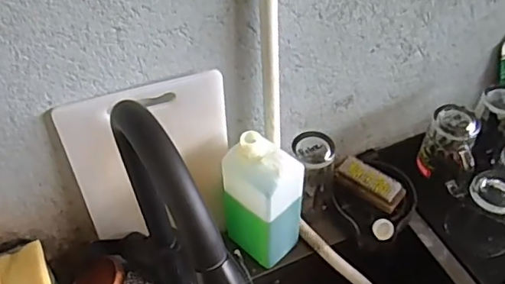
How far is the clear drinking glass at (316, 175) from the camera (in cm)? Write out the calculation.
Edge pixels: (305, 131), (318, 213)
True size ≈ 12.0 cm
Apparent size = √((318 − 305)² + (213 − 131)²) = 83 px
Focal length ≈ 530 px
Depth = focal length × true size / apparent size = 530 × 12.0 / 83 = 76.6 cm
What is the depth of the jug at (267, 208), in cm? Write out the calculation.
Edge pixels: (263, 136), (263, 267)
True size ≈ 17.5 cm
Apparent size = 267 − 136 = 131 px
Depth = focal length × true size / apparent size = 530 × 17.5 / 131 = 70.8 cm
